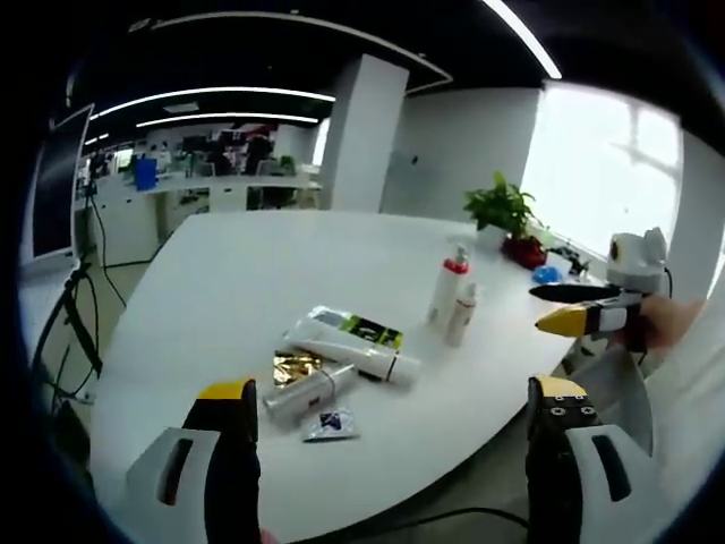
Point column 378, row 370 vs point column 523, row 184, which is nearer the lens? Reply in plain English.
Point column 378, row 370 is closer.

What distance is point column 467, row 87 from the camera at? Reply in plain English.
90.2 in.

how far away is point column 257, row 205 from the camera in this shot
Reply in plain English.
Estimated at 110.3 in.

